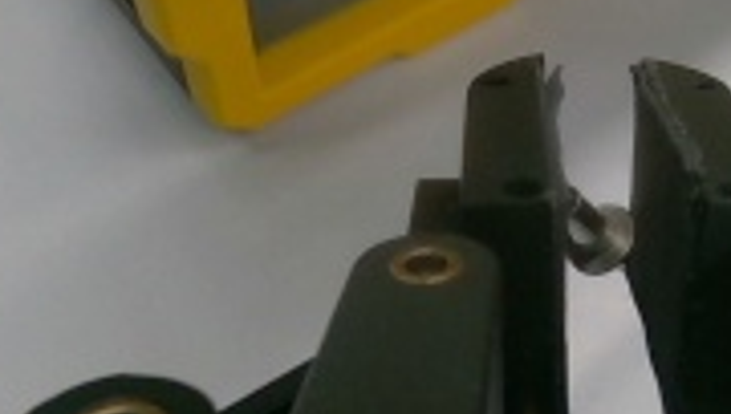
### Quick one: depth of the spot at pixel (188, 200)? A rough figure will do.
30 centimeters

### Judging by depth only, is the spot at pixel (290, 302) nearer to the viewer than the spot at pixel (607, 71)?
Yes

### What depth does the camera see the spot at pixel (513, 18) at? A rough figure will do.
34 centimeters

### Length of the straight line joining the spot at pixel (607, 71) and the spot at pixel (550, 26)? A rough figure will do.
3 centimeters

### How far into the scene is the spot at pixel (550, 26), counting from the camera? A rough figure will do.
34 centimeters

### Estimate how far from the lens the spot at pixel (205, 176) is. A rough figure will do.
31 centimeters

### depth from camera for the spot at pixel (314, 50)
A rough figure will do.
30 centimeters

